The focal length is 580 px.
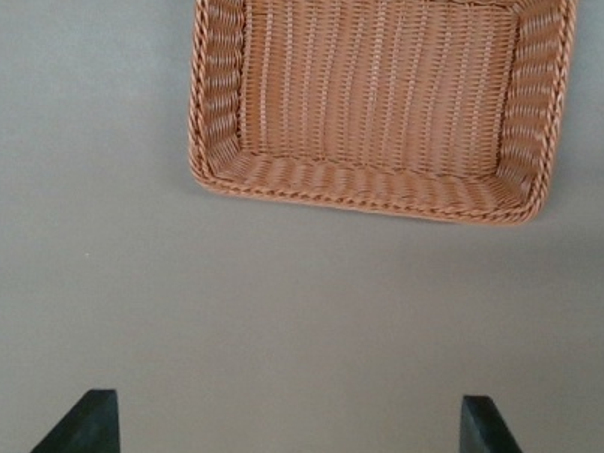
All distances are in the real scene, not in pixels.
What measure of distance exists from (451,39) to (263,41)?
0.190 meters

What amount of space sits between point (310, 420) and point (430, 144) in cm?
34.0

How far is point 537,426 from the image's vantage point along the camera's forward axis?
0.654m

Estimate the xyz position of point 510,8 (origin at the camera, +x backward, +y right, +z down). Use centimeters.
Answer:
(-55.4, 20.5, -21.5)

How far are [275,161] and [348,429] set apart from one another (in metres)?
0.319

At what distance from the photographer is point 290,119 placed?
1.973 feet

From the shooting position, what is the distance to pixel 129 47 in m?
0.598

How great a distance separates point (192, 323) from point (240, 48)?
0.995 ft

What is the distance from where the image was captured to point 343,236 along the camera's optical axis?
62.5cm

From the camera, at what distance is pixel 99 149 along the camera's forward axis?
0.624 m

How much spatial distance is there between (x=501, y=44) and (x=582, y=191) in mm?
176

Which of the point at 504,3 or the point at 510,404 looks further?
the point at 510,404

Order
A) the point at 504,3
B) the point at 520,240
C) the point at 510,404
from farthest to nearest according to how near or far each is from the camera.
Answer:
the point at 510,404 > the point at 520,240 > the point at 504,3

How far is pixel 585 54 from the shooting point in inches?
22.22

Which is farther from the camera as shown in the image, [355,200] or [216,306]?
[216,306]

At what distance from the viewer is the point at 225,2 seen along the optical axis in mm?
554

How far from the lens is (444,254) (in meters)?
0.620

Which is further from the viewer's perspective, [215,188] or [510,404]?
[510,404]

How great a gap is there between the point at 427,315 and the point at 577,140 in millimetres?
243

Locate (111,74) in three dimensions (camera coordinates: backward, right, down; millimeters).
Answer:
(-606, -197, -158)

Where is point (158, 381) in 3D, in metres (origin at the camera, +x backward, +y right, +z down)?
(-0.678, -0.164, 0.178)

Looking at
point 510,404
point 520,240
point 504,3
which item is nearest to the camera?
point 504,3

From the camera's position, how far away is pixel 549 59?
51.7 centimetres
